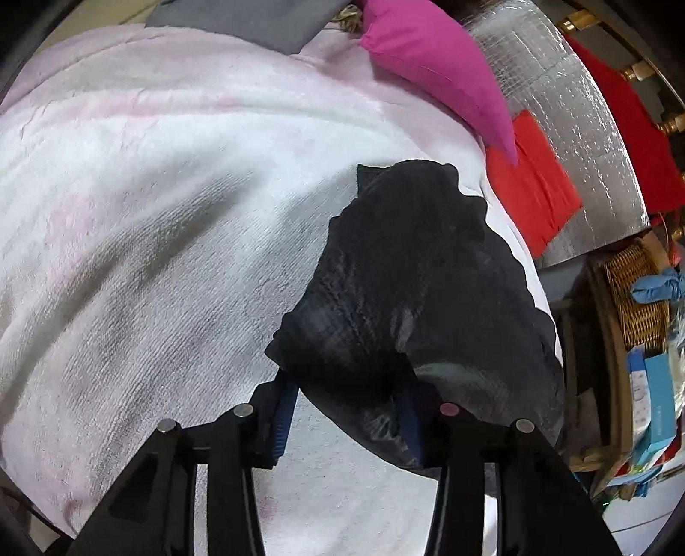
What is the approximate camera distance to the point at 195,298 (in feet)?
0.35

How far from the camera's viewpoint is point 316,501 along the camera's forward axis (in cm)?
10.7

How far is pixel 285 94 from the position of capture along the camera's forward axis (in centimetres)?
19.2

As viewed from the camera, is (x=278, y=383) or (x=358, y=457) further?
(x=358, y=457)

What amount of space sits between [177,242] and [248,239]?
0.04 meters

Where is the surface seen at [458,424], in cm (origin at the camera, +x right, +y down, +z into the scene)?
(3.6, 4.0, 6.8)

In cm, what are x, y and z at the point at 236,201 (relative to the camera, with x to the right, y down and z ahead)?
(-5.9, -5.2, 13.3)

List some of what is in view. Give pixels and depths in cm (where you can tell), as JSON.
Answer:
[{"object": "silver quilted mat", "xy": [569, 128]}, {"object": "black garment", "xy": [411, 291]}, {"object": "wicker basket", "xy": [638, 320]}, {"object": "magenta cushion", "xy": [433, 60]}, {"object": "red cloth", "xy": [535, 180], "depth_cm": 58.5}]

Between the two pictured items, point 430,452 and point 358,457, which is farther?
point 358,457

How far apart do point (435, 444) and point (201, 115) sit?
221 millimetres

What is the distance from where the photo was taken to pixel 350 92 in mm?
304

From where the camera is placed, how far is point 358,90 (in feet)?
1.06

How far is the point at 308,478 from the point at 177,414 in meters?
0.07

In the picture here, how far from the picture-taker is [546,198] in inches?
23.63

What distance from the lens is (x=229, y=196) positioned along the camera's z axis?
0.429 ft

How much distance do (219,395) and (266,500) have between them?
0.06 m

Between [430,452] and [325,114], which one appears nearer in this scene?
[430,452]

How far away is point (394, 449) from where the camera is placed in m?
0.10
